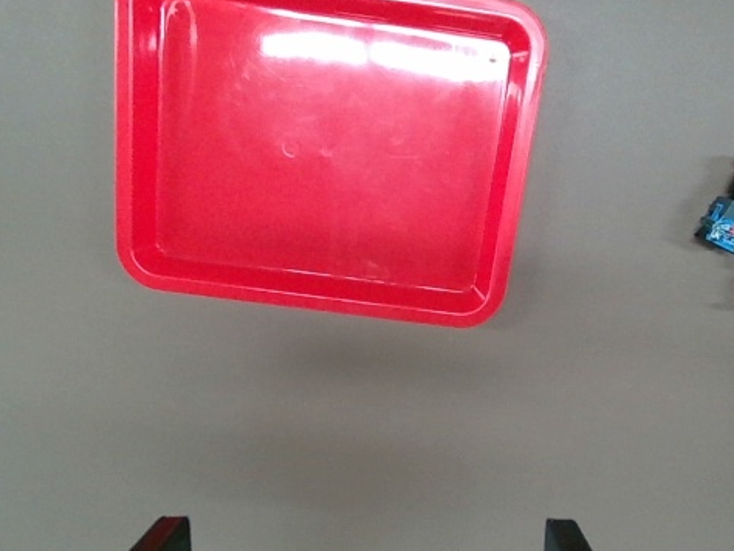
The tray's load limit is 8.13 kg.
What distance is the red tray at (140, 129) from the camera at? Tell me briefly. 50.7 centimeters.
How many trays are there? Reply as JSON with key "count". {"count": 1}
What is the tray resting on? The tray is on a plain grey surface.
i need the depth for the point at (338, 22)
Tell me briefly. Maybe 49.5 centimeters.
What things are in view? A red tray, part of a small blue object, and two dark gripper tips.
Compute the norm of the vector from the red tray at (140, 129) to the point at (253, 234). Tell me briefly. Somewhere around 12.3 centimeters.
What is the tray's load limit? 8.13 kg
